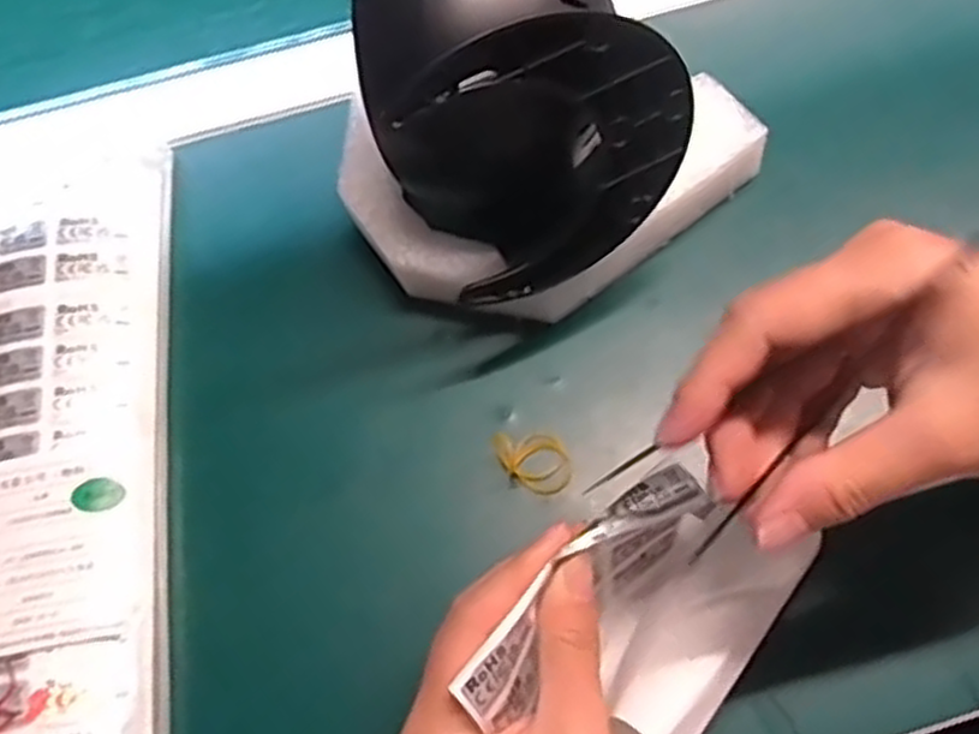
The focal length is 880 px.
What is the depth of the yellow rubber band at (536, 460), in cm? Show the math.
Opposite edges: (496, 459), (570, 459)
Real span ≈ 3.1 cm
Span in pixels = 570 - 496 = 74 px
Distance from the camera = focal length * real span / span in pixels = 880 * 3.1 / 74 = 36.9 cm
